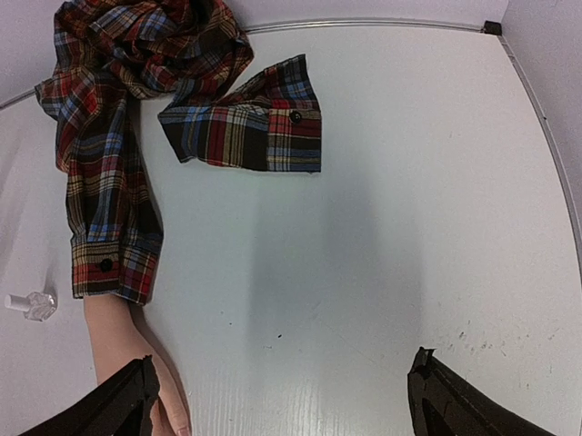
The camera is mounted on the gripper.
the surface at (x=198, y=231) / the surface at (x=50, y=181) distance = 28 centimeters
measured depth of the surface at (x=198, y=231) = 30 centimeters
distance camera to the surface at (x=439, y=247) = 26 centimeters
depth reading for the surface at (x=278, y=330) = 26 centimeters
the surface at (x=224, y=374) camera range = 25 centimeters
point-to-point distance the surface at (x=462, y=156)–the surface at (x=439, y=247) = 11 centimeters
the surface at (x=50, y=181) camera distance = 37 centimeters
